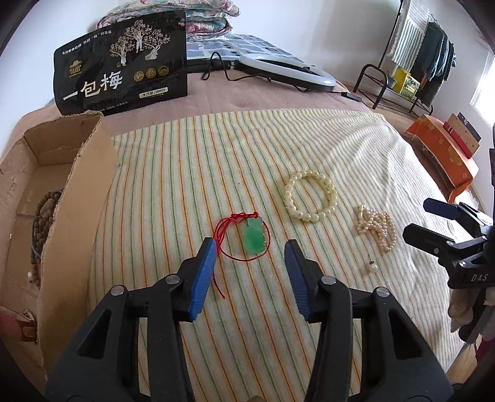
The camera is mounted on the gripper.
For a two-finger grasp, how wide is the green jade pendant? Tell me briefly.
Best guess: 1.8 cm.

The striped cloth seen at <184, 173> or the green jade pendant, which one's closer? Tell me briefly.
The green jade pendant, it seems.

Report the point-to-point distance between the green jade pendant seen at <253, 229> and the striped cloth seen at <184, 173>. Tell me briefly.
About 8.3 cm apart.

